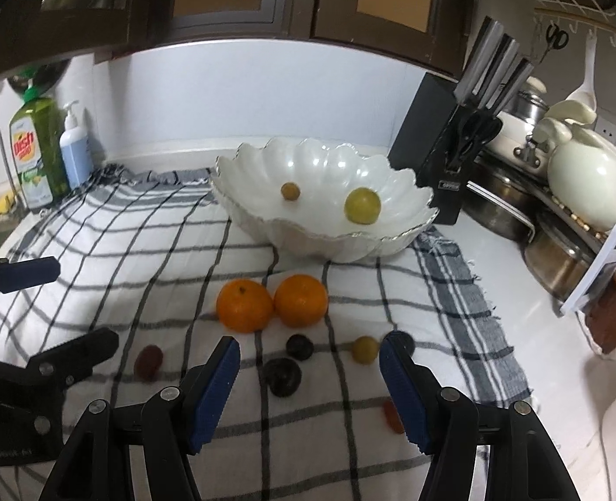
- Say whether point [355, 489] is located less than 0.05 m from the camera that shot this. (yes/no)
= No.
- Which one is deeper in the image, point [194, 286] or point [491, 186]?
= point [491, 186]
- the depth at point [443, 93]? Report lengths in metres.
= 0.295
